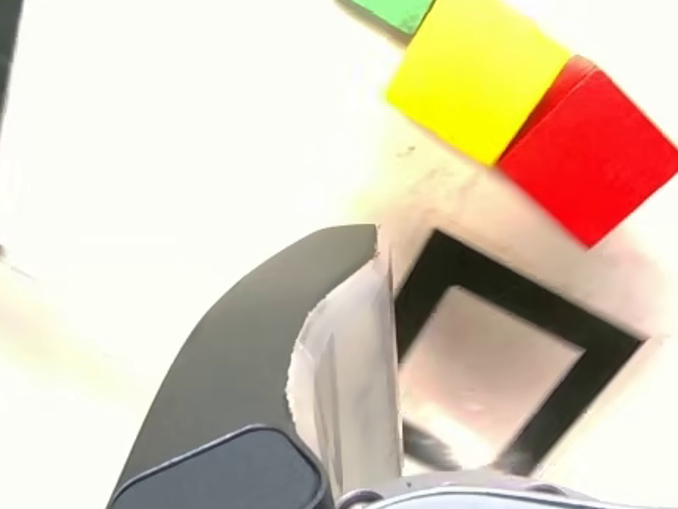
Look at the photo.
Prompt: Out of the surface at (176, 445) and the surface at (551, 273), which is closer in?
Response: The surface at (176, 445), by the look of it.

Prompt: Depth of the surface at (592, 71) from the viewer?
Response: It's about 0.167m away.

Prompt: Okay, the surface at (147, 303) versus the surface at (245, 105): which one's closer to the camera?
Response: The surface at (245, 105) is closer to the camera.

Prompt: For this image, determine the depth of the surface at (343, 162).
Response: That's 0.233m.

Prompt: What's the depth of the surface at (246, 246) in this frame?
Response: The depth is 0.254m.

